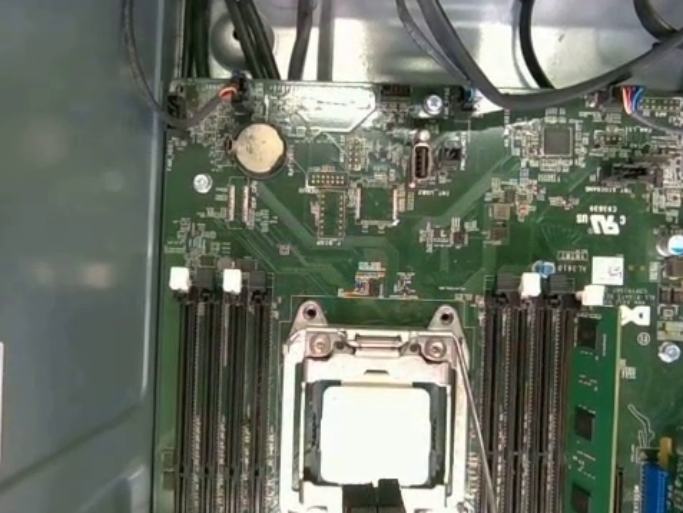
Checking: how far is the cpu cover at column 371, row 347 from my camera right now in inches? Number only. 8.9
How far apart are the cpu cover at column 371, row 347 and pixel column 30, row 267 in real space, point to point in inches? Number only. 5.0
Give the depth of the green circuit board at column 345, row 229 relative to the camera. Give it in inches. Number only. 9.3
